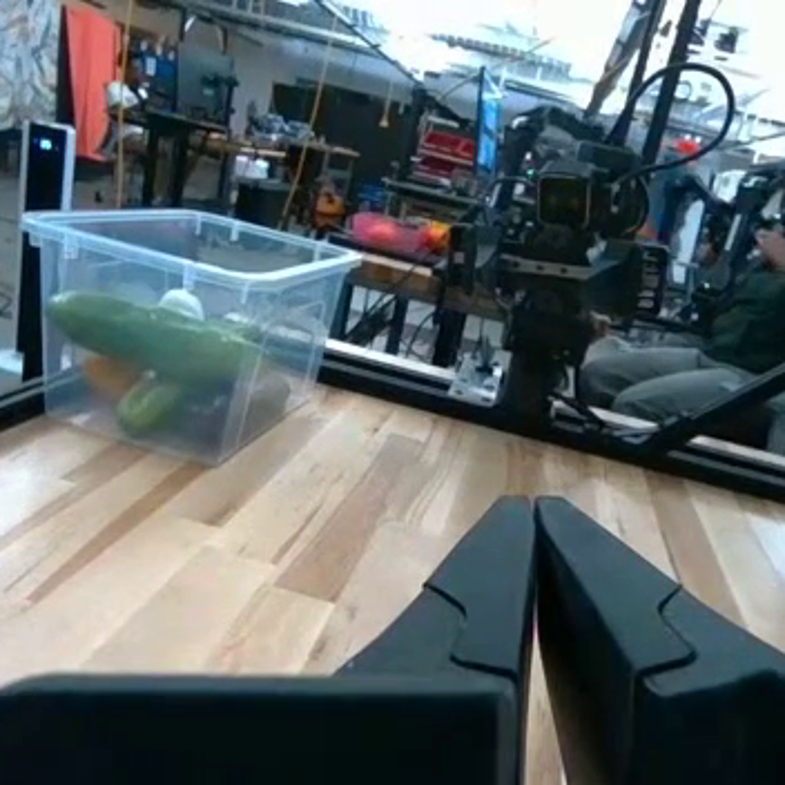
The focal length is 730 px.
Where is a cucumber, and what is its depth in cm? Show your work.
Location: (192, 349)
Endpoints: (47, 316), (247, 363)
Size in pixels = √((247 - 47)² + (363 - 316)²) = 205 px
True size ≈ 15.2 cm
Distance = focal length × true size / size in pixels = 730 × 15.2 / 205 = 54.1 cm
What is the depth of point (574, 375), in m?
0.821
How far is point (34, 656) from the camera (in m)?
0.323
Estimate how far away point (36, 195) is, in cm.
261.0
